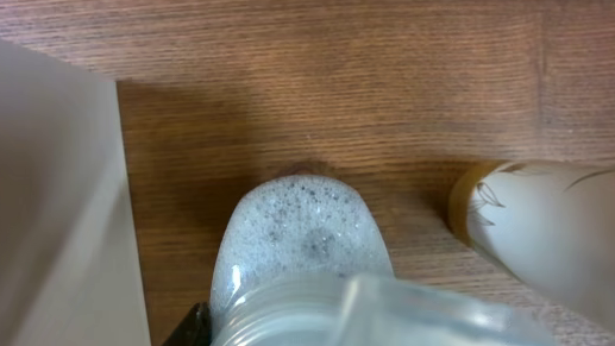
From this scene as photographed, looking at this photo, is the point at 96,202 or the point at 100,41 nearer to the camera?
the point at 96,202

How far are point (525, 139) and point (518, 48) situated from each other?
4.5cm

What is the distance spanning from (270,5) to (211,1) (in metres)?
0.028

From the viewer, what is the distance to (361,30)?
0.608 feet

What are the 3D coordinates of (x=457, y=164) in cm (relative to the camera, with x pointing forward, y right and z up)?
(18.8, 7.4, 0.4)

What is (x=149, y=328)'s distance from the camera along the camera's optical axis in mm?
194

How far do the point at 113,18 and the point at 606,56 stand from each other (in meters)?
0.239

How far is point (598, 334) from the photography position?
0.193 m

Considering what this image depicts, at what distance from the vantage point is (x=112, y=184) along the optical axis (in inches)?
6.84

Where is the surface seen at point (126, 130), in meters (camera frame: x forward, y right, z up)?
(0.189, -0.087, 0.021)

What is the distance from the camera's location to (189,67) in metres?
0.187

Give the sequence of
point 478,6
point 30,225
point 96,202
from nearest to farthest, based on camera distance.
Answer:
point 30,225, point 96,202, point 478,6

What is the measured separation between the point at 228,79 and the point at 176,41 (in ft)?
0.100

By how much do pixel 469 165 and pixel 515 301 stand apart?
0.074 m

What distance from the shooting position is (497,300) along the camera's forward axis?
193mm

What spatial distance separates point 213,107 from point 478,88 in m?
0.129

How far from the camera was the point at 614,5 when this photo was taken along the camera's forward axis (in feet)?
0.602

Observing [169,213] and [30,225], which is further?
[169,213]

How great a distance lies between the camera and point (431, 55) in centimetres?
18.6

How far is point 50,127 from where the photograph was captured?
0.135 m

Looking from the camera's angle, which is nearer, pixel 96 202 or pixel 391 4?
pixel 96 202

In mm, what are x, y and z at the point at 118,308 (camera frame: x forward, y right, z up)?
(166, -81, -58)

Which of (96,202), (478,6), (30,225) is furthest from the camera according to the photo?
(478,6)
